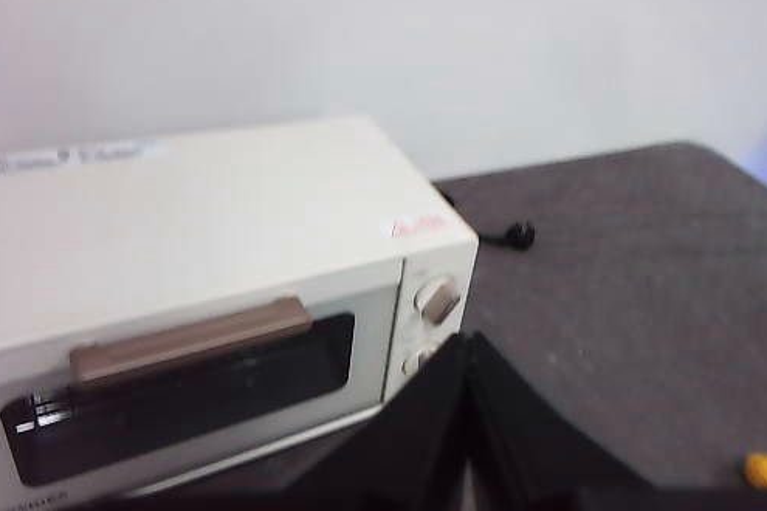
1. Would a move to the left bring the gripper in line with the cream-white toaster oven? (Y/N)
Y
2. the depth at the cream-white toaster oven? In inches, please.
approx. 17.0 in
